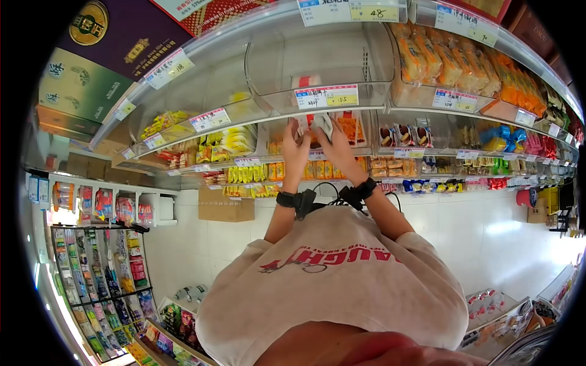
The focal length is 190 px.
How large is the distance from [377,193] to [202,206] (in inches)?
61.20

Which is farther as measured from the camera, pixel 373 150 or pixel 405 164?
pixel 405 164

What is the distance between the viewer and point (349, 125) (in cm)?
62.4

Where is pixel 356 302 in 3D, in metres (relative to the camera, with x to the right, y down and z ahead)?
(0.062, 0.140, 0.192)

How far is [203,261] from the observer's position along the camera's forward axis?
2.095m

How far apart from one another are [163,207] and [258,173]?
187.1 centimetres

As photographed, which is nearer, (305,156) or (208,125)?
(208,125)

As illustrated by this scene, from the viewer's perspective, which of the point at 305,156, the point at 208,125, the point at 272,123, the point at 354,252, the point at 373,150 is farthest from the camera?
the point at 272,123

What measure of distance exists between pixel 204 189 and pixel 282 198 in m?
1.424

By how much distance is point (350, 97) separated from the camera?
283mm

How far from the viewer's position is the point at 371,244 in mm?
335

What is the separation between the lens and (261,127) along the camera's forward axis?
0.635 metres

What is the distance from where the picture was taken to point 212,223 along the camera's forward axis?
1.894m

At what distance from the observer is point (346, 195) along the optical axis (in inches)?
18.23

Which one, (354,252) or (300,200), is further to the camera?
(300,200)

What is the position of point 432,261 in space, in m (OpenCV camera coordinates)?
(0.221, 0.130, 0.257)

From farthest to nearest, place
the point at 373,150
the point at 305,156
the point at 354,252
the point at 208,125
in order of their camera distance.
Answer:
the point at 373,150, the point at 305,156, the point at 208,125, the point at 354,252

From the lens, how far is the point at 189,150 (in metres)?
0.718

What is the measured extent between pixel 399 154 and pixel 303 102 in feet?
1.221

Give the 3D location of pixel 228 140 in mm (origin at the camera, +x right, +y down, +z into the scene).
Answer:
(-255, -156, 567)

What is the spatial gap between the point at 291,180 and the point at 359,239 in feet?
0.689

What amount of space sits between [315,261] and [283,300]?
0.332 feet

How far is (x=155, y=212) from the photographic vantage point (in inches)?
68.02
